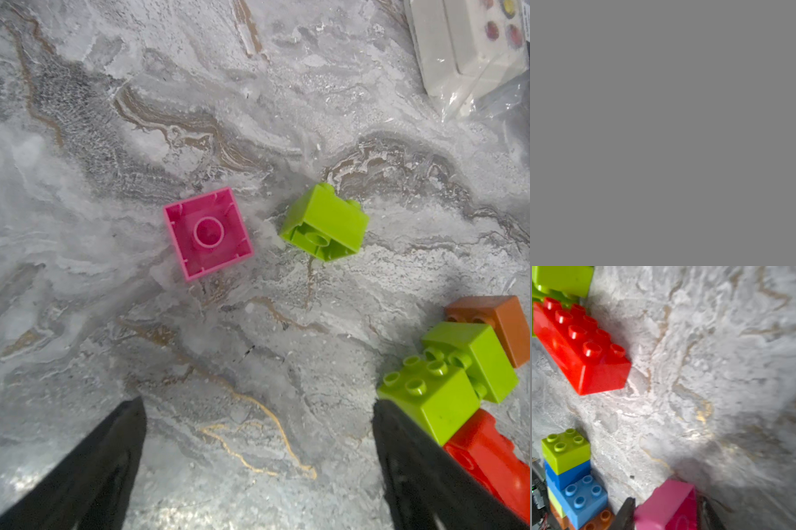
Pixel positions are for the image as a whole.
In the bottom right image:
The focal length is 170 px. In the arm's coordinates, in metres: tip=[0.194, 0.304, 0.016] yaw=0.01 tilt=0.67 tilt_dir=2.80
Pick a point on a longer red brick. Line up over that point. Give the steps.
Longer red brick: at (581, 346)
Going straight down, the gripper lands at: (669, 507)
Error right in the image ≈ -0.047 m
Error up in the image ≈ 0.081 m
Image right, in the arm's axes = (cos(yaw), sin(yaw)) = (cos(0.01), sin(0.01)) = (1.000, 0.010)
Image up, in the arm's axes = (-sin(yaw), cos(yaw)) = (-0.010, 1.000)
Move = error right × image right + error up × image up = -0.047 × (1.000, 0.010) + 0.081 × (-0.010, 1.000) = (-0.048, 0.081) m
Target = tip + move = (0.194, 0.304) + (-0.048, 0.081) = (0.146, 0.385) m
Length of the move = √((-0.048)² + 0.081²) = 0.094 m
Already lined up (within 0.02 m)? 0.094 ≥ 0.02, so no
